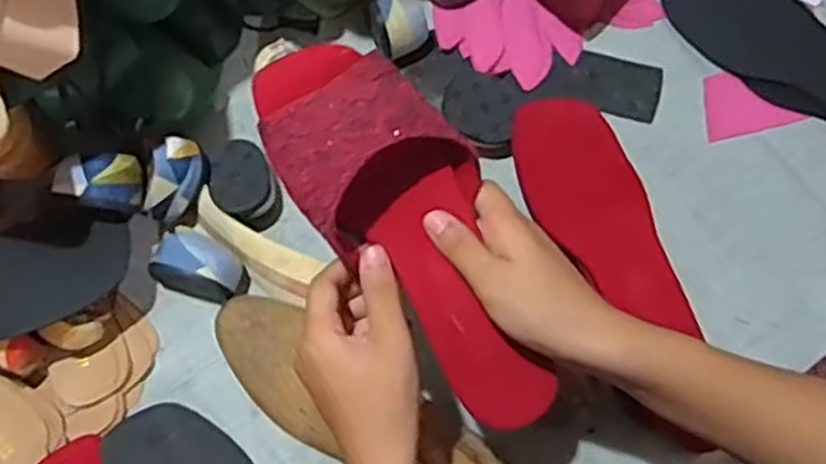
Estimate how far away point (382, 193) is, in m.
0.42
